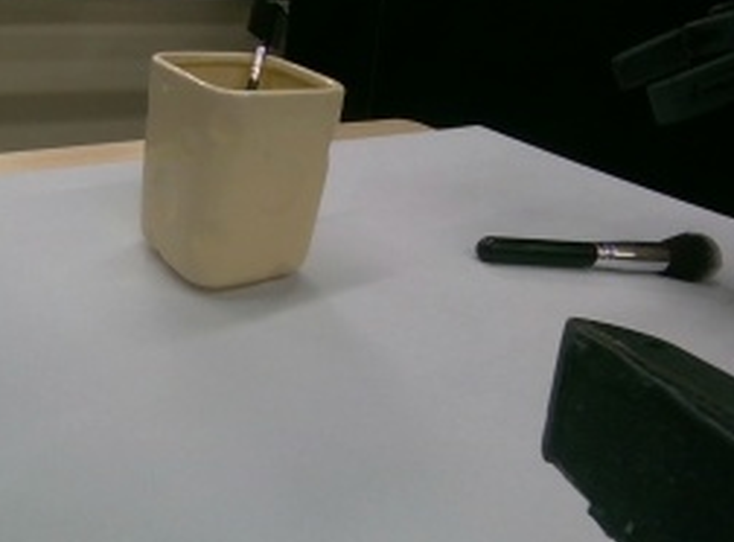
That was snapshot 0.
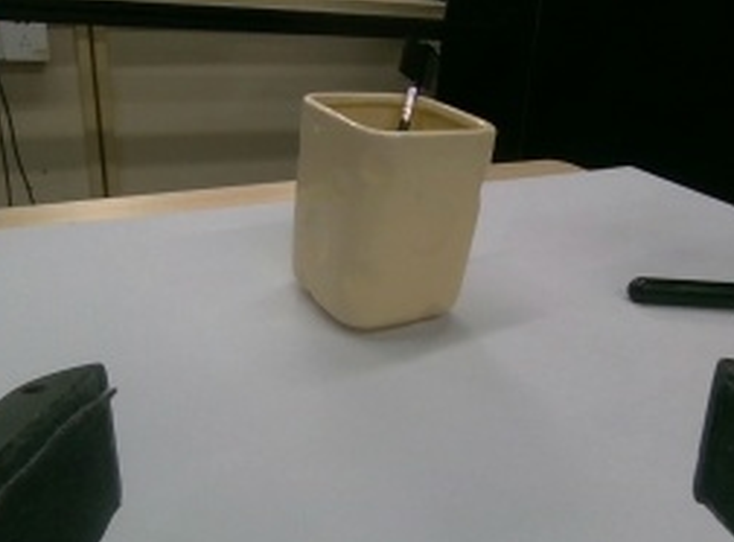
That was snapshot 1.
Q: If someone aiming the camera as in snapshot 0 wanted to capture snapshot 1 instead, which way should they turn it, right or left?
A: left
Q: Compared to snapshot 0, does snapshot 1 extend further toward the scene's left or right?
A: left
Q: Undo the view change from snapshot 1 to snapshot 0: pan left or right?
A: left
